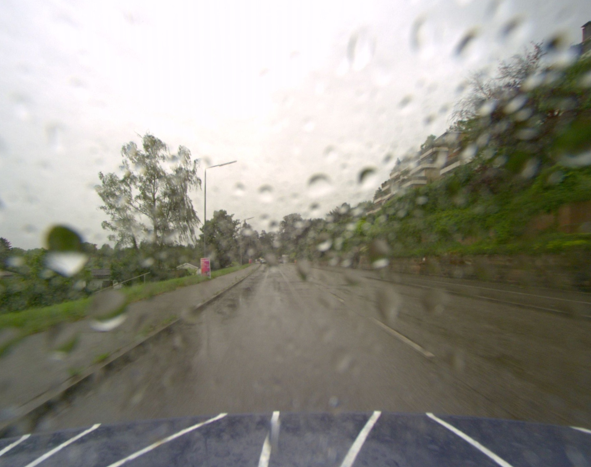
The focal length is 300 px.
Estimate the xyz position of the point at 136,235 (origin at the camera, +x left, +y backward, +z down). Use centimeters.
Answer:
(1559, -2823, 24)

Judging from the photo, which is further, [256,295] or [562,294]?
[256,295]

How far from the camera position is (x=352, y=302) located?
1089 centimetres

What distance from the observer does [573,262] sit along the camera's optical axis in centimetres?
1029

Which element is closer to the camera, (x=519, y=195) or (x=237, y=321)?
(x=237, y=321)

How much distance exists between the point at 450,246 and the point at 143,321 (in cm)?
1733

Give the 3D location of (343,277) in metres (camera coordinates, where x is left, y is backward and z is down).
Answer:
(-3.70, -24.03, 3.59)

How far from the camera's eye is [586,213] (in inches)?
462

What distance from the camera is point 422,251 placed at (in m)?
20.5

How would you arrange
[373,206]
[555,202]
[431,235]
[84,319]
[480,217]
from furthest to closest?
[373,206] > [431,235] > [480,217] > [555,202] > [84,319]

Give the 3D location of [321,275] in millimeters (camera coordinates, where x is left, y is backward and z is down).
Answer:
(-2290, -28004, 3958)

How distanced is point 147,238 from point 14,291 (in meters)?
12.6

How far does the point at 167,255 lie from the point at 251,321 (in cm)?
2617

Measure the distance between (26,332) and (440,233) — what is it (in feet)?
67.5

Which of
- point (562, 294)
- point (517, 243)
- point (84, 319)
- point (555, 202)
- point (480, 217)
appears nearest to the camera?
point (84, 319)

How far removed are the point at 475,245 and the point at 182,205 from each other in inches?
979

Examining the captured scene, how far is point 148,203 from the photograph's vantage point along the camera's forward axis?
2662cm

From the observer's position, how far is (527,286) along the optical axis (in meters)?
11.8

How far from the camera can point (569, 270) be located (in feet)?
34.0

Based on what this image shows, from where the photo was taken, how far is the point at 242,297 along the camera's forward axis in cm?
1326

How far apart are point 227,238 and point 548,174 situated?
53.0m

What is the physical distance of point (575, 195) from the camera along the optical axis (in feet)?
39.0

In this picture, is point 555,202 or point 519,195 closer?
point 555,202
